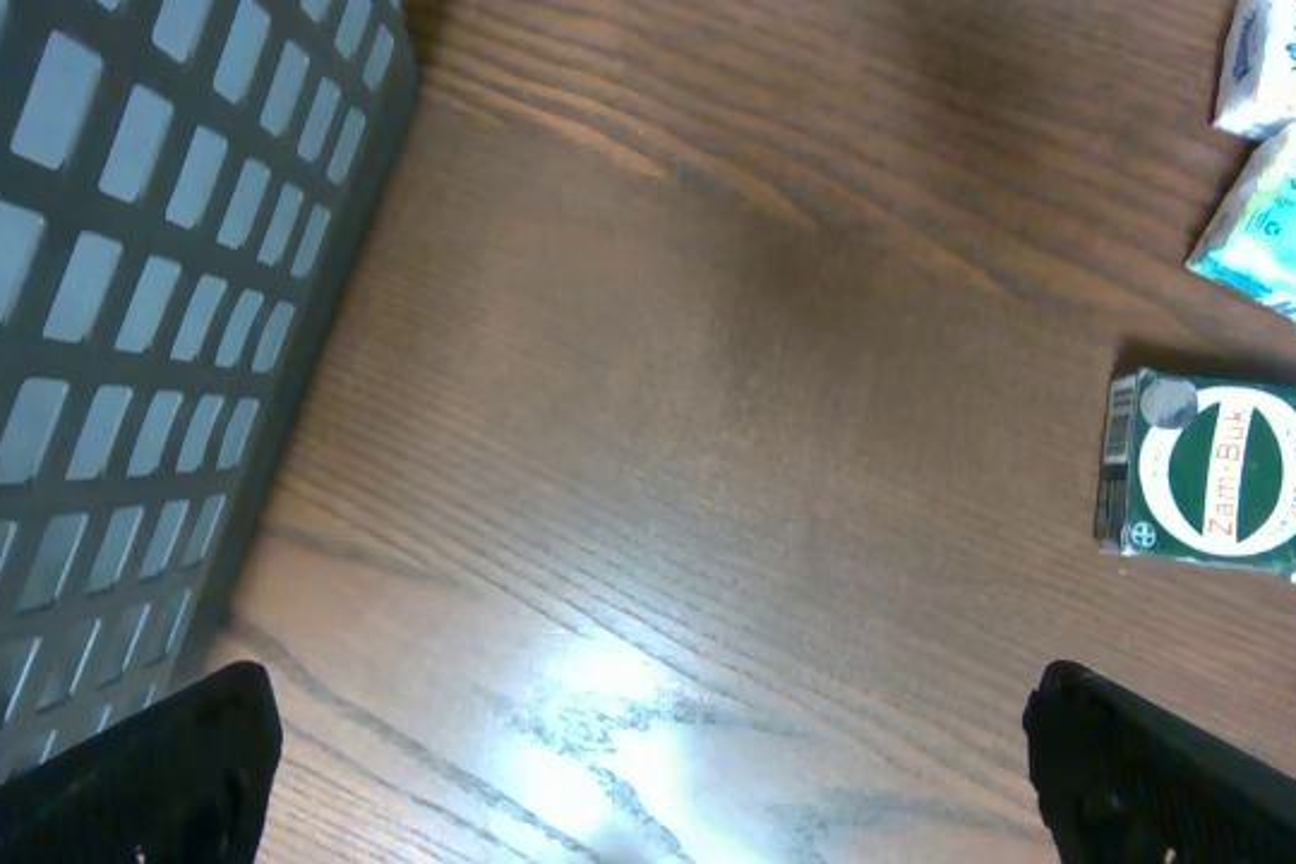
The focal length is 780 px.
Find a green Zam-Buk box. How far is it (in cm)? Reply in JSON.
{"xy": [1218, 445], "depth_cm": 25.6}
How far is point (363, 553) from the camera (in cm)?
31.9
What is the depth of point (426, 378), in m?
0.319
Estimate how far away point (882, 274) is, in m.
0.297
